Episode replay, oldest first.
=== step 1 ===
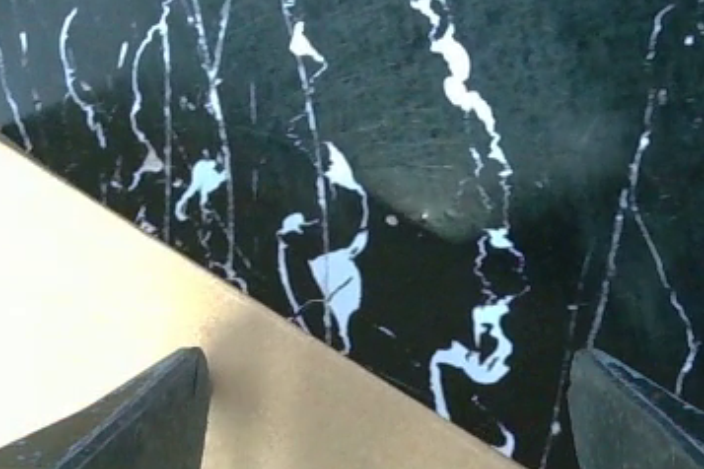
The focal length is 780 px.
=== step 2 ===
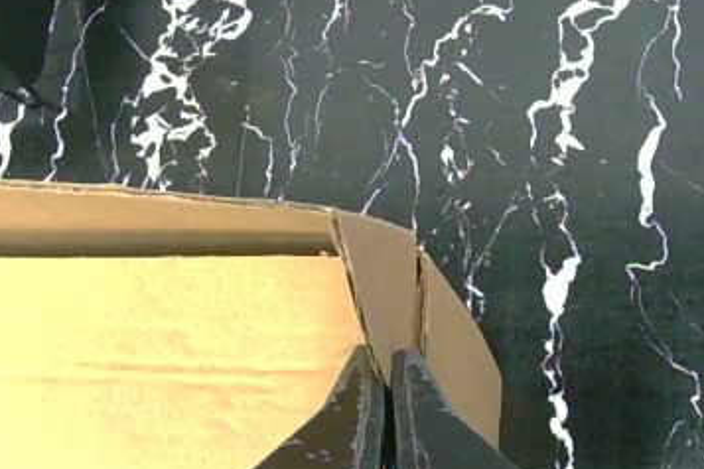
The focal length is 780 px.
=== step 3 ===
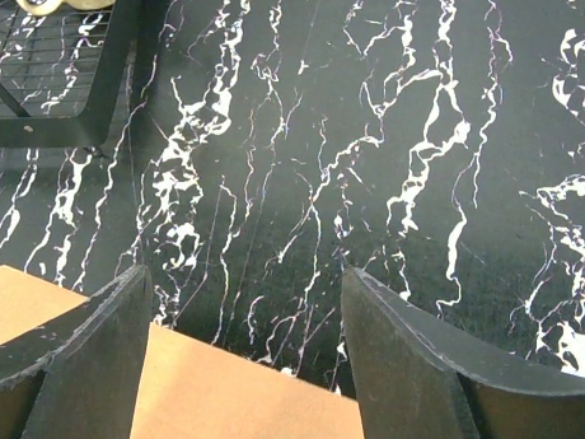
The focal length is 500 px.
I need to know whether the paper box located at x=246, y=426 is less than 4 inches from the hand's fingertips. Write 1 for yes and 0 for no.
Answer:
1
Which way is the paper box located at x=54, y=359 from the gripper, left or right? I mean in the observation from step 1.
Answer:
left
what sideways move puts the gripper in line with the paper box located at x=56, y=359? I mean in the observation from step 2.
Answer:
left 3 inches
